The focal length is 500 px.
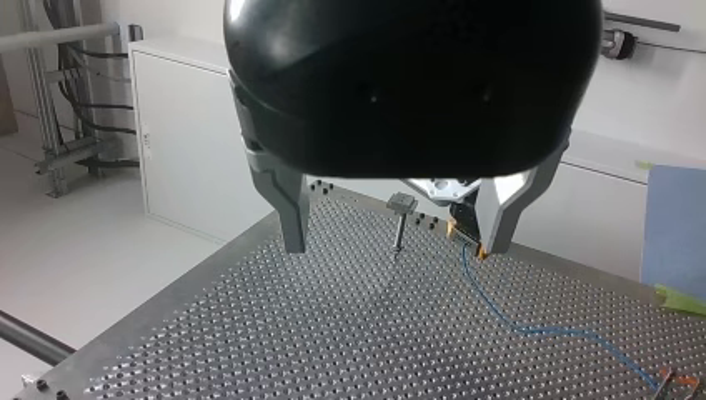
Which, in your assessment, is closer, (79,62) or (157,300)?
(157,300)

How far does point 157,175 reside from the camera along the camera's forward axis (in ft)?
6.581

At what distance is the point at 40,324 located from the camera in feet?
5.169

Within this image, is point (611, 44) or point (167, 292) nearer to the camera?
point (167, 292)

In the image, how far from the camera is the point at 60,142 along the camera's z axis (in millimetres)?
2151

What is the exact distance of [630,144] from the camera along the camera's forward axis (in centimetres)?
147.1

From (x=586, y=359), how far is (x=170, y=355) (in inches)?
22.50

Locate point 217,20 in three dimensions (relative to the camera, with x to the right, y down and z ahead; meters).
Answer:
(-0.532, -0.732, 1.910)

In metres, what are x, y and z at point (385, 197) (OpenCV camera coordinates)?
(0.085, -0.058, 1.609)

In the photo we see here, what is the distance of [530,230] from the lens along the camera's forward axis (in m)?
1.422

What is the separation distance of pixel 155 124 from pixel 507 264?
1.475m

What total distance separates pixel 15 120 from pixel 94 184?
2.389 ft

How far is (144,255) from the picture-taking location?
1.911 m

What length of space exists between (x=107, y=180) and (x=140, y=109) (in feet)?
2.071

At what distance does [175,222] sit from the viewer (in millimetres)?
2081

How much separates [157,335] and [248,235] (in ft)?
0.888

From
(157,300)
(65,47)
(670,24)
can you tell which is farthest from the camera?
(65,47)

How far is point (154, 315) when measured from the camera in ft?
2.265

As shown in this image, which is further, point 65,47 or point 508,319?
point 65,47

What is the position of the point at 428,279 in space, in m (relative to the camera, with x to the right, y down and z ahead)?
(0.118, 0.107, 0.851)

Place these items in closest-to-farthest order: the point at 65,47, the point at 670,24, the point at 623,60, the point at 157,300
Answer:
1. the point at 157,300
2. the point at 670,24
3. the point at 623,60
4. the point at 65,47

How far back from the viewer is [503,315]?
79.0 centimetres

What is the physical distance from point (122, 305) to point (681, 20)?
72.63 inches
